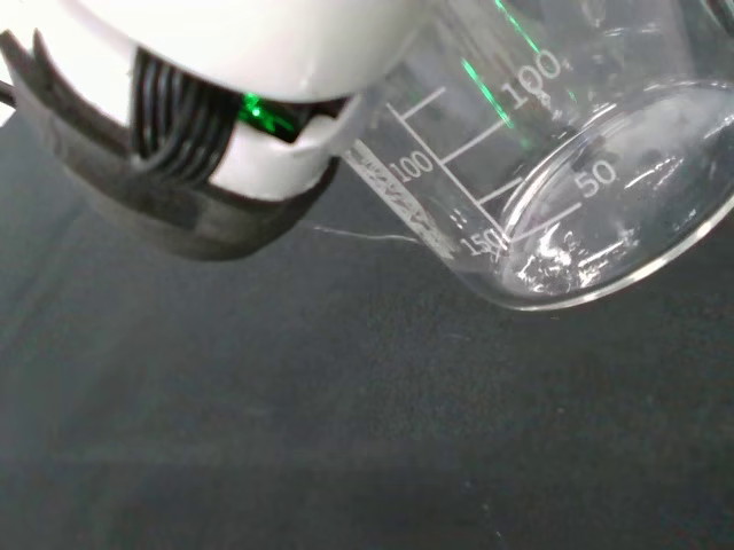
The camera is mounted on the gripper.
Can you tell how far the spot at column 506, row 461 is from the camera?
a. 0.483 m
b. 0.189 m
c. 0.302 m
b. 0.189 m
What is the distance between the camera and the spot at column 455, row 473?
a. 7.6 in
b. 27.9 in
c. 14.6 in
a. 7.6 in
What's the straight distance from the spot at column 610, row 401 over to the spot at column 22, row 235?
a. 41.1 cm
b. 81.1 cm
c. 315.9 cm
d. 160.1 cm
a. 41.1 cm
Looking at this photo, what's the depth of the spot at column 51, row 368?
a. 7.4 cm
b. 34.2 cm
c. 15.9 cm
b. 34.2 cm
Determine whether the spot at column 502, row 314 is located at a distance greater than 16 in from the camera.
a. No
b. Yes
a. No
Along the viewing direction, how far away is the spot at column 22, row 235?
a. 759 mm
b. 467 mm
b. 467 mm
